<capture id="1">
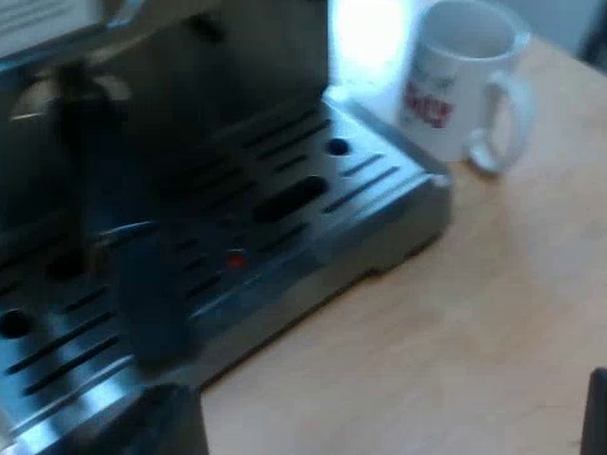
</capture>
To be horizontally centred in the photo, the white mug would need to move left.
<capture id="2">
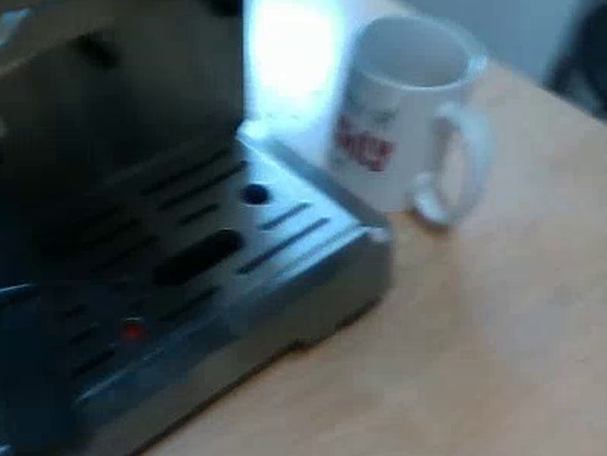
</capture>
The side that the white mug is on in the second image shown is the right.
